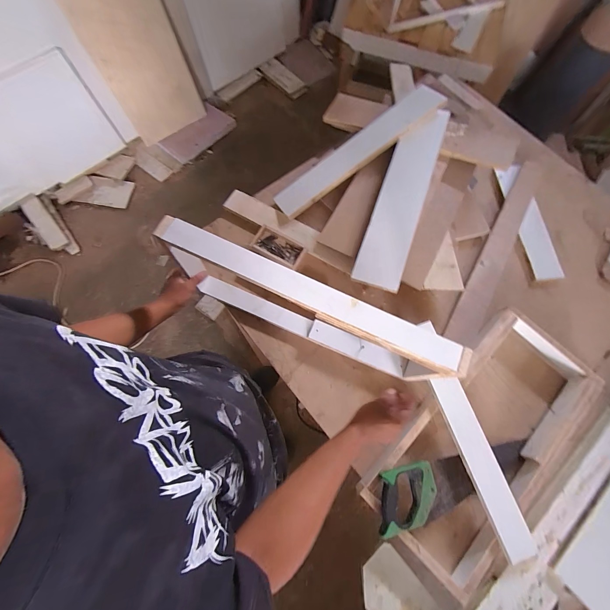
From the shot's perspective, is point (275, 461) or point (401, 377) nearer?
point (275, 461)

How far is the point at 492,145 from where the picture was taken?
0.80 meters

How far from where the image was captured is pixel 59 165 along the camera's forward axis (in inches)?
56.20

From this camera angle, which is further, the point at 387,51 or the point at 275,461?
the point at 387,51

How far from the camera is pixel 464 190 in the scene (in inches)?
32.67

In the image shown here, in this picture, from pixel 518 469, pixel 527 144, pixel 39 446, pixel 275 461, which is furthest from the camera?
pixel 527 144

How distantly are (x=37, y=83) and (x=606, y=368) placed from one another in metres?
2.22

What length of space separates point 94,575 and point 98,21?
1798mm

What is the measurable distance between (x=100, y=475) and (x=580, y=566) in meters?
0.95

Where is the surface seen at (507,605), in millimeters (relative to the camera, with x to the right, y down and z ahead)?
(403, 598, 573)

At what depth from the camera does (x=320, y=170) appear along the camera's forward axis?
865mm

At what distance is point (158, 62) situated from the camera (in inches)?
57.34

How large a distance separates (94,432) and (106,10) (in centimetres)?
175.0

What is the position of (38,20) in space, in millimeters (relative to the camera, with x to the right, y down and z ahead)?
(-986, -1054, 1067)

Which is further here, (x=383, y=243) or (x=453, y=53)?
(x=453, y=53)

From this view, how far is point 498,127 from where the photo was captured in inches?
39.49

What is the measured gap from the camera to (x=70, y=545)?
16.3cm

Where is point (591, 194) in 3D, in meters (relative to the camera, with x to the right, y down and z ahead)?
(0.902, -0.349, 0.908)

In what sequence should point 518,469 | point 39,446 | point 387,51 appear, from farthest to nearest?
point 387,51 → point 518,469 → point 39,446

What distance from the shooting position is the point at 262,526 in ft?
1.30

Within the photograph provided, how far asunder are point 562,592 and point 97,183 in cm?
225.9

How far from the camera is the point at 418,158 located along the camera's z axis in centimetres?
79.9

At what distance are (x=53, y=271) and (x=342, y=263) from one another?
148.9 cm
